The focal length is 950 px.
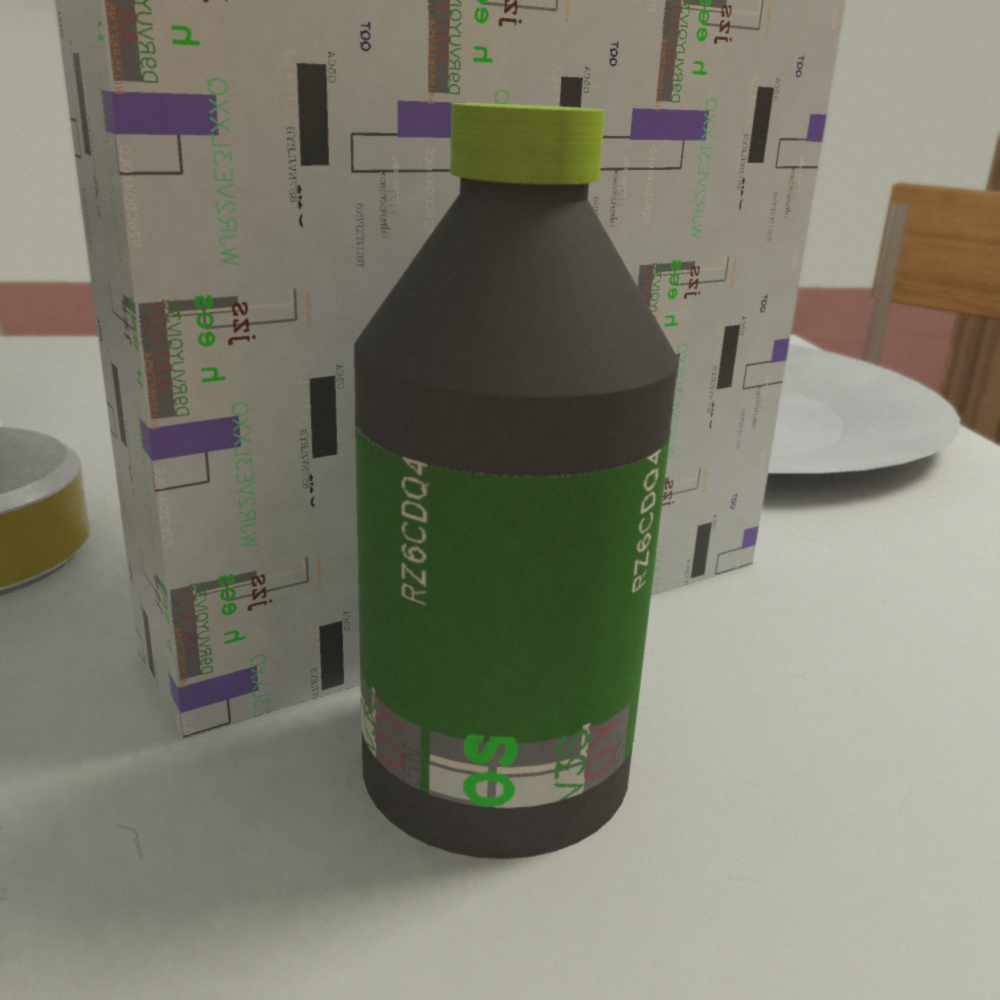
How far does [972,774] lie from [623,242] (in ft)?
0.566

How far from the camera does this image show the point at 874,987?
0.626 ft

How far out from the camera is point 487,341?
17.7cm

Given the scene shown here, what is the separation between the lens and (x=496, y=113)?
175 millimetres

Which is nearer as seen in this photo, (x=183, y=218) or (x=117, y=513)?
(x=183, y=218)

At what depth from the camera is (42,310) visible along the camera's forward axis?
4080 millimetres

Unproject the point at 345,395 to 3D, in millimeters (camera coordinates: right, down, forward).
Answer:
(-39, -26, 241)

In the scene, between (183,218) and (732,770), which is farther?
(732,770)

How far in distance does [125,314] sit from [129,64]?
0.053 meters

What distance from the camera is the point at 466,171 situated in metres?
0.183

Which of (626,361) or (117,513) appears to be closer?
(626,361)

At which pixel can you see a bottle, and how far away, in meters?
[508, 501], 0.183 meters

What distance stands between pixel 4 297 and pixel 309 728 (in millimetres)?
4665

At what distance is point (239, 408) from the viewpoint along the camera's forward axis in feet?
0.746

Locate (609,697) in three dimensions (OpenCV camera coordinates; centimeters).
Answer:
(2.4, 4.4, 21.2)

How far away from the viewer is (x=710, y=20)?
26.0 cm

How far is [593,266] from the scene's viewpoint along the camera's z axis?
184 millimetres

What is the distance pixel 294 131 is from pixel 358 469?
7.7 centimetres
